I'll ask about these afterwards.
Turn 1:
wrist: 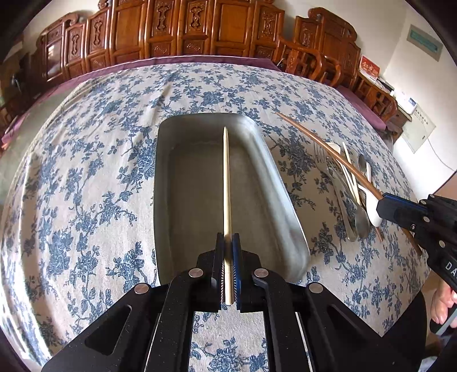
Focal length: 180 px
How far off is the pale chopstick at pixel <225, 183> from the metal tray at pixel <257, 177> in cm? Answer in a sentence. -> The distance separating the metal tray at pixel <257, 177> and the pale chopstick at pixel <225, 183> is roughly 8.8 cm.
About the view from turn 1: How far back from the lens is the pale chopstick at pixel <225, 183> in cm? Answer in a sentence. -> From the lens, the pale chopstick at pixel <225, 183> is about 15.3 cm away.
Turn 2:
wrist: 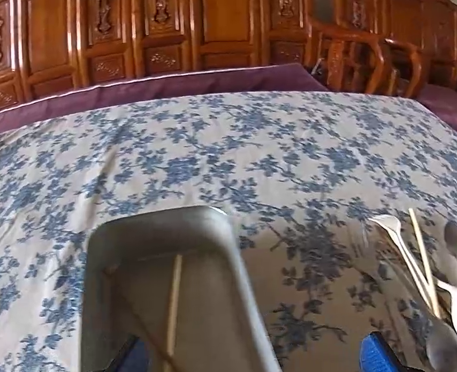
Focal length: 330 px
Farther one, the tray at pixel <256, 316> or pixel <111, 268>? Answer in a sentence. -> Between pixel <111, 268> and the tray at pixel <256, 316>, the one that lies farther from the camera is pixel <111, 268>.
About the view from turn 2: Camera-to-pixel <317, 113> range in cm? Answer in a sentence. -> The depth at pixel <317, 113> is 60.1 cm.
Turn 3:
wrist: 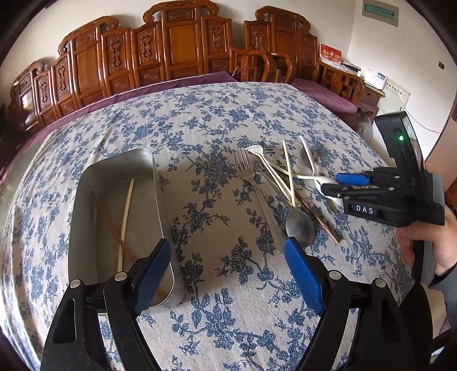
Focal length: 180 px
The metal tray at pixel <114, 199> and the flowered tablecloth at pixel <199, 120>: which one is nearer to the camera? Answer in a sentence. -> Weighing the metal tray at pixel <114, 199> against the flowered tablecloth at pixel <199, 120> for camera distance, the nearer is the metal tray.
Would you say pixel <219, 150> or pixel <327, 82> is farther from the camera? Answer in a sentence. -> As for pixel <219, 150> and pixel <327, 82>, the farther away is pixel <327, 82>.
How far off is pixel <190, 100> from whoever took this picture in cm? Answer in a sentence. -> The camera sees pixel <190, 100> at a depth of 45.3 cm.
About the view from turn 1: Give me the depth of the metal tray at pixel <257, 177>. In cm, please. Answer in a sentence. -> Looking through the camera, the metal tray at pixel <257, 177> is about 23.1 cm away.
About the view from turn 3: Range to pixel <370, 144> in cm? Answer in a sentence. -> Looking through the camera, pixel <370, 144> is about 131.4 cm away.
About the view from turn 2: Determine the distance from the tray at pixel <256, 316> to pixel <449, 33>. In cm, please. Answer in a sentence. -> distance from the tray at pixel <256, 316> to pixel <449, 33> is roughly 172.7 cm
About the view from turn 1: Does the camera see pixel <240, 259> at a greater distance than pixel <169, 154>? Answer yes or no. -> No
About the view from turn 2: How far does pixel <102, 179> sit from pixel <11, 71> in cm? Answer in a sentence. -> The distance separating pixel <11, 71> and pixel <102, 179> is roughly 111.9 cm.
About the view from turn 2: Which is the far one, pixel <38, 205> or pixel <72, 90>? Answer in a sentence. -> Ranking pixel <38, 205> and pixel <72, 90> by depth, the farther comes out as pixel <72, 90>.
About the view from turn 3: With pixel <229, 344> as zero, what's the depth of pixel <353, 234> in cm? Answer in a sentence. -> The difference in camera distance, pixel <353, 234> minus pixel <229, 344>, is 8.1 cm.
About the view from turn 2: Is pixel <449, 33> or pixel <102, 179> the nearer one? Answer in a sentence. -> Between pixel <449, 33> and pixel <102, 179>, the lens is nearest to pixel <102, 179>.
